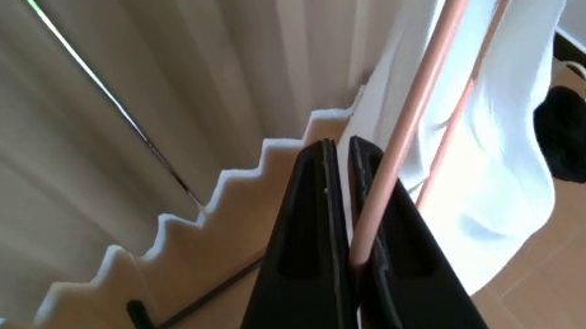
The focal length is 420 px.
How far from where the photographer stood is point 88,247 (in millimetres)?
1178

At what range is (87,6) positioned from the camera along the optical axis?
66.8cm

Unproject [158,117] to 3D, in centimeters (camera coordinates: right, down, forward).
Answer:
(-30.3, -10.5, 94.6)

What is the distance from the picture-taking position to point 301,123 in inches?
54.06

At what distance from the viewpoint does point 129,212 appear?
1.175 metres

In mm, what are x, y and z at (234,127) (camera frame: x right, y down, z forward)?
(-161, -101, 1158)

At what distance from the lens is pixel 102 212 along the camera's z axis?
1099 mm

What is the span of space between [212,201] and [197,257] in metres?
0.192

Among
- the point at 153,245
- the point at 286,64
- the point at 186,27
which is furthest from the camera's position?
the point at 153,245

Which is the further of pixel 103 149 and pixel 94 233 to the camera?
pixel 94 233

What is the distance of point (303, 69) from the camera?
1.133 meters

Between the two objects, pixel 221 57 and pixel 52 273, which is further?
pixel 52 273

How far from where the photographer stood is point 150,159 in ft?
3.412

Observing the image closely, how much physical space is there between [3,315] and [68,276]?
187 millimetres

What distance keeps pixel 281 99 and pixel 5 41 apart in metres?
0.678

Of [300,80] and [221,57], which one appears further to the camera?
[300,80]

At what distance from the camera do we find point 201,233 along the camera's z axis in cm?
133.2

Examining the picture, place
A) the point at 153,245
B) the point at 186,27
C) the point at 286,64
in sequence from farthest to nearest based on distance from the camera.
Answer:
the point at 153,245 > the point at 286,64 > the point at 186,27

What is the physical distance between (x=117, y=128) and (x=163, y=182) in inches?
10.84

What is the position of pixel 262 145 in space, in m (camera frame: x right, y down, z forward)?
(-0.097, -0.061, 1.343)

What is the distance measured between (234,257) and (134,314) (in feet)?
1.084

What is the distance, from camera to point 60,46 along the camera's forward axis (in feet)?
2.258

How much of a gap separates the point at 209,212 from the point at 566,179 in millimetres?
1034
